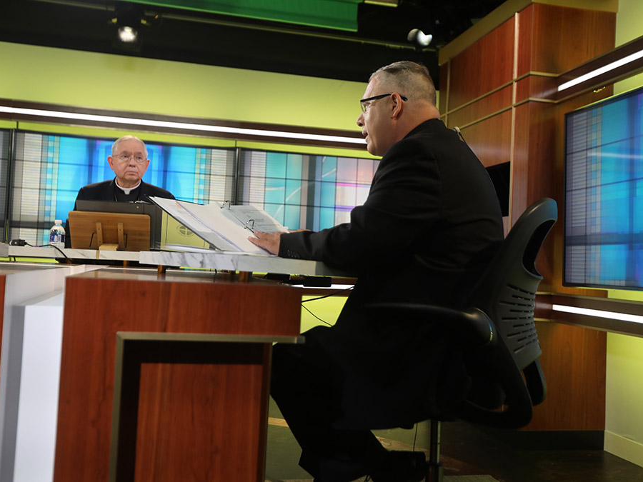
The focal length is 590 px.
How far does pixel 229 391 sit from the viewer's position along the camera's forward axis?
1.51 m

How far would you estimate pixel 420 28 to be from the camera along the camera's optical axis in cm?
477

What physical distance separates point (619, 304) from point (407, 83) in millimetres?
1756

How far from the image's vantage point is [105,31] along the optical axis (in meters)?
5.04

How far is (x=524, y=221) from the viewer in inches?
56.9

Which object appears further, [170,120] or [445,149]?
[170,120]

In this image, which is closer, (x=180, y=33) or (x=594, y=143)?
(x=594, y=143)

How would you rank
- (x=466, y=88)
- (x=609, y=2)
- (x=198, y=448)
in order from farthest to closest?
1. (x=466, y=88)
2. (x=609, y=2)
3. (x=198, y=448)

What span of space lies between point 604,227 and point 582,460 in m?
1.33

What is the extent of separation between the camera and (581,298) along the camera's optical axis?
10.5ft

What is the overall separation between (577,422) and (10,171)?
4.49 metres

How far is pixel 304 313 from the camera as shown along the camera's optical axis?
17.8ft

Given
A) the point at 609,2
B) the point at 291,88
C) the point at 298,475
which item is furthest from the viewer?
the point at 291,88

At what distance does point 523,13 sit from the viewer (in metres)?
3.69

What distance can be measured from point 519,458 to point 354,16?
3.42 metres

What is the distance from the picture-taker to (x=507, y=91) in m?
3.80

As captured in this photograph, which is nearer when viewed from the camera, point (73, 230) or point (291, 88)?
point (73, 230)

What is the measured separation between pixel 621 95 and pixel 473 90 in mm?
1446

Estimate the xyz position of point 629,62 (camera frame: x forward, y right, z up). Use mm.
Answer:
(2877, 1512, 876)

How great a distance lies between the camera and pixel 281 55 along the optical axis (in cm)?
537

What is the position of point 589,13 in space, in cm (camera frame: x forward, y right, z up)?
(363, 166, 141)

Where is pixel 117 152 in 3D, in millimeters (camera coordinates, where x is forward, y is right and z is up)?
(4557, -1586, 689)

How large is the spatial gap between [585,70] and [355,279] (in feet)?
7.28
